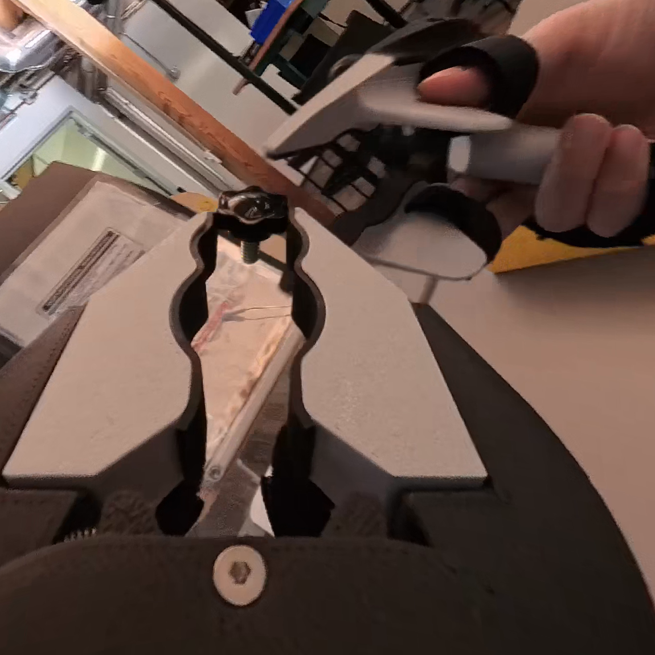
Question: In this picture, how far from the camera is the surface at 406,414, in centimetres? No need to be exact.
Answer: I'd estimate 8 centimetres.

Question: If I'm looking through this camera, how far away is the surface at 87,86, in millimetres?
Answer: It's about 3785 millimetres away.

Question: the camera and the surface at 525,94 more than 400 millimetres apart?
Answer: No

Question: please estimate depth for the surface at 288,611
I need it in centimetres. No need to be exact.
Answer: Looks like 5 centimetres.

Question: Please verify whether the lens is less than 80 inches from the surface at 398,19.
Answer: No

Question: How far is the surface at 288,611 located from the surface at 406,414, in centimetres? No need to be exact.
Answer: Roughly 3 centimetres.

